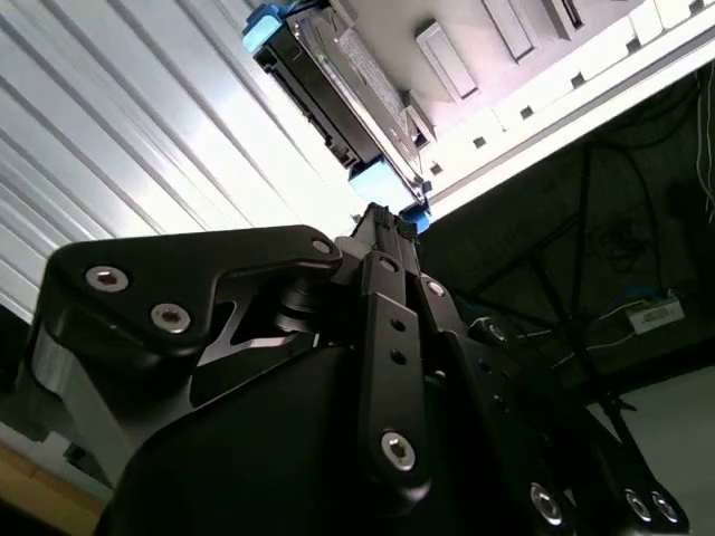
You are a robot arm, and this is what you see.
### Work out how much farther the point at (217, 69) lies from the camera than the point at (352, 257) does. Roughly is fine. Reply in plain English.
Seen from the camera, the point at (217, 69) lies further off than the point at (352, 257) by about 20 cm.

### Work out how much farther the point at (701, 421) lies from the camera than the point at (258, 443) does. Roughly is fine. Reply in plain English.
Seen from the camera, the point at (701, 421) lies further off than the point at (258, 443) by about 142 cm.

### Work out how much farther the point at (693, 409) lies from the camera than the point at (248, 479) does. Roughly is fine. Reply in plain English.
Seen from the camera, the point at (693, 409) lies further off than the point at (248, 479) by about 146 cm.

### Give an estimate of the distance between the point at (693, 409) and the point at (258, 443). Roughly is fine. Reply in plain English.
A string stretched from the point at (693, 409) to the point at (258, 443) would measure 193 cm.

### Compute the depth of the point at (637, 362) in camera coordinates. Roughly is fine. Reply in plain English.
The point at (637, 362) is at a depth of 157 cm.

